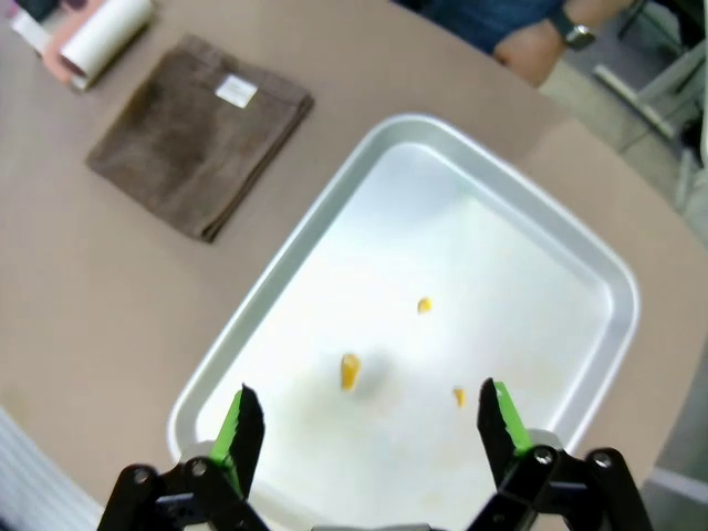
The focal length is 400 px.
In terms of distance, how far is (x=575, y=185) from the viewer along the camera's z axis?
0.311 meters

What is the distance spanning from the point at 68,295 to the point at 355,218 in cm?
30.3

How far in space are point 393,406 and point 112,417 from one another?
26.7cm

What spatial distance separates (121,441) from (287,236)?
0.256m

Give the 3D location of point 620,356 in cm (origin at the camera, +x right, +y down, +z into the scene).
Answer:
(23.7, 6.8, 28.9)

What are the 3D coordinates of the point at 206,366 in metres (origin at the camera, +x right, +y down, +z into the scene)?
(-0.110, 0.070, 0.300)

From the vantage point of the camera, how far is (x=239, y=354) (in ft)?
1.029

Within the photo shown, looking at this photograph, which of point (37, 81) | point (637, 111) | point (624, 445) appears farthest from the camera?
point (637, 111)

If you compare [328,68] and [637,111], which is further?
[637,111]

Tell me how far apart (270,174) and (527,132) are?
0.760ft

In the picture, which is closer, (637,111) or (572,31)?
(572,31)

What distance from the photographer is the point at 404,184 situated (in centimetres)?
32.4

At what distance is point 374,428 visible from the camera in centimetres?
30.3

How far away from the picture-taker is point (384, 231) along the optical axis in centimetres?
32.1

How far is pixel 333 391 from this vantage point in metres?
0.308

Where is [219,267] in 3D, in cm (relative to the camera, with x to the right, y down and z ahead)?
(-10.8, -1.0, 33.4)

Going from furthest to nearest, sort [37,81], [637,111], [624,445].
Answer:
1. [637,111]
2. [37,81]
3. [624,445]

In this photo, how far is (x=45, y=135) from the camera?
376mm

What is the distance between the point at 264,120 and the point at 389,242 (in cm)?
15.2

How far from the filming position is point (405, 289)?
31.3 cm

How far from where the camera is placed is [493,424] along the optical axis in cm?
11.5

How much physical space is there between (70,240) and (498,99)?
448 mm
